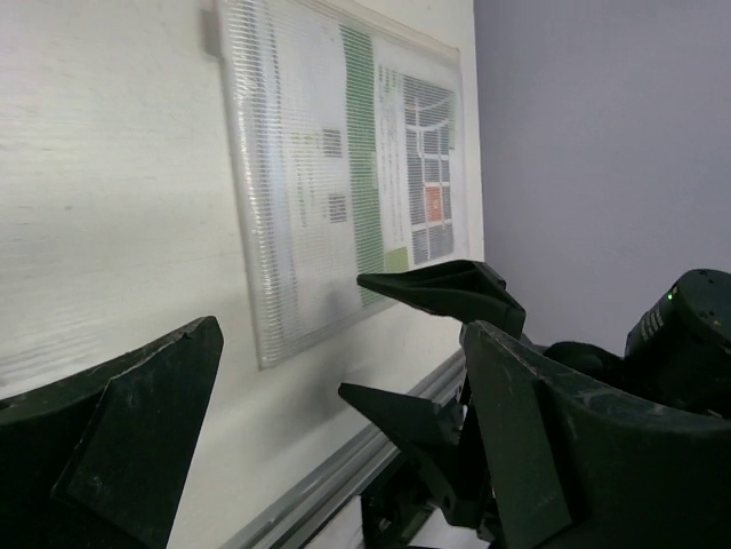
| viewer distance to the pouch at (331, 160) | 32.1 cm |
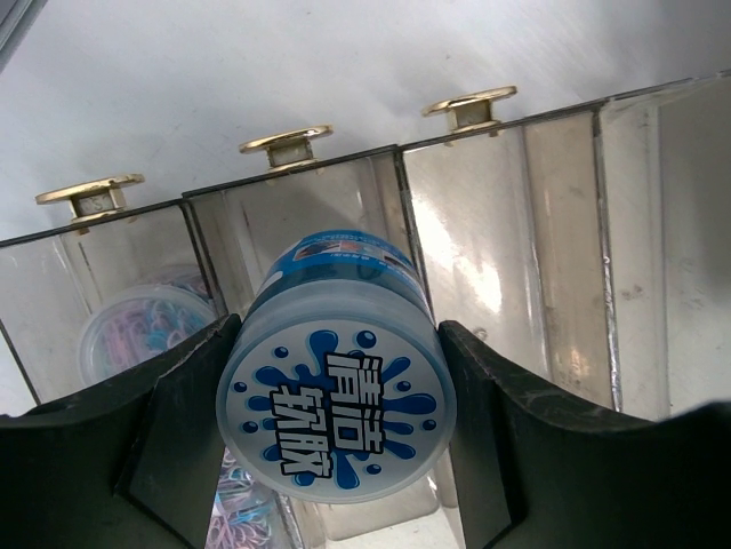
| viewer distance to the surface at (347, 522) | 27.6 cm |
